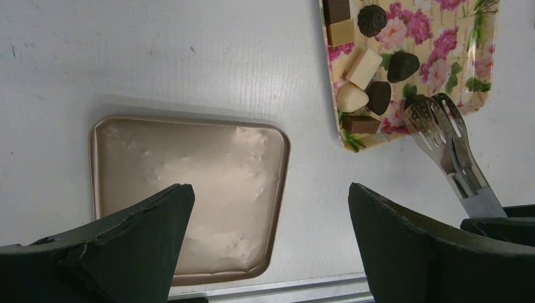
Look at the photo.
Question: Suppose you stand behind the camera facing the same way. Which shoulder, left or right, is the dark chocolate @ 404,66 farther from?
Answer: left

Question: If someone looks at a mirrored copy of this photo, which side, left or right, should they search for the brown chocolate @ 359,124?
Answer: left

